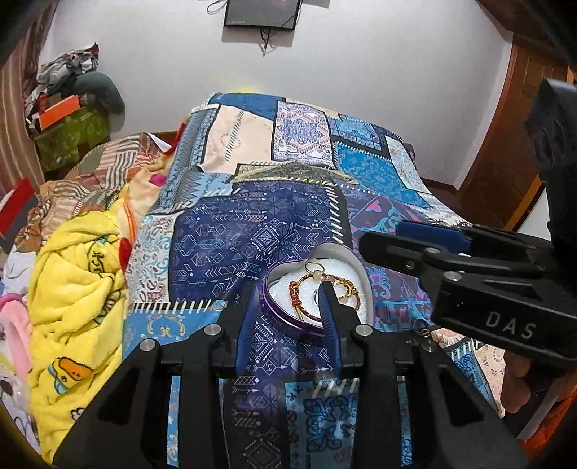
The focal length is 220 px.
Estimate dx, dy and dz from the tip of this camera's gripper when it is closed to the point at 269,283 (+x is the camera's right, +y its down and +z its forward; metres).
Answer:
(-0.016, 0.007, 0.051)

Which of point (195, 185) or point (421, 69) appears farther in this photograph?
point (421, 69)

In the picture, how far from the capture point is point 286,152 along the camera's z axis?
547mm

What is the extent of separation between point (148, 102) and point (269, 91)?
0.816 metres

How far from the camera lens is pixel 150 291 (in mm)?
213

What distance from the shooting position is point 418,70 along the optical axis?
1059 mm

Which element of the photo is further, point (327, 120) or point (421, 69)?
point (421, 69)

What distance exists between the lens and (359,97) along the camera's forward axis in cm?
124.6

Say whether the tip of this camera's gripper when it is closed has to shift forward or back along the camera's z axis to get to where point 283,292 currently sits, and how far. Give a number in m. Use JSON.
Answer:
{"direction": "forward", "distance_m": 0.055}

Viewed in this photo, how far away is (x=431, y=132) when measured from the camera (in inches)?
56.62

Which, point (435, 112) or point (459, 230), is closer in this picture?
point (459, 230)

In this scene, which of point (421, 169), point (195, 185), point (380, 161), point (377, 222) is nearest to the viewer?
point (377, 222)

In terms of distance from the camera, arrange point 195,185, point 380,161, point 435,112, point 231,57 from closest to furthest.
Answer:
point 195,185 → point 380,161 → point 231,57 → point 435,112

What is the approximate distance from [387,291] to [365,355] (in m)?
0.187

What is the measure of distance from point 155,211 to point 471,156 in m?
2.459

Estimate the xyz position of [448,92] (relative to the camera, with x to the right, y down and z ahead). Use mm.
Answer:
(1269, -1113, 1151)

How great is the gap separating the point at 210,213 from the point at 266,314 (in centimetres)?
13.8

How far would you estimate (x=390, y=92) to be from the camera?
3.971 ft

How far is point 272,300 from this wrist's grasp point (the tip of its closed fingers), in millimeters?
41

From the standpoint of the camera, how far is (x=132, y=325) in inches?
7.88

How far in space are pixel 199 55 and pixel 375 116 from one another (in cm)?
125.5

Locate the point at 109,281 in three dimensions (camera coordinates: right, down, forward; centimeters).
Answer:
(-27.3, 7.5, 24.8)

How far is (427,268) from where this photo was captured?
8.0 cm

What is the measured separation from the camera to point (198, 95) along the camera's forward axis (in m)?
1.121

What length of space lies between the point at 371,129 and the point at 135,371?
0.863 m

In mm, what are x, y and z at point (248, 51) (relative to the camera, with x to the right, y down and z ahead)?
(-241, -1069, 968)

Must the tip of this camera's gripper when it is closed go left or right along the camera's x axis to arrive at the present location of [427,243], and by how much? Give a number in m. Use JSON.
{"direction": "right", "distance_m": 0.070}
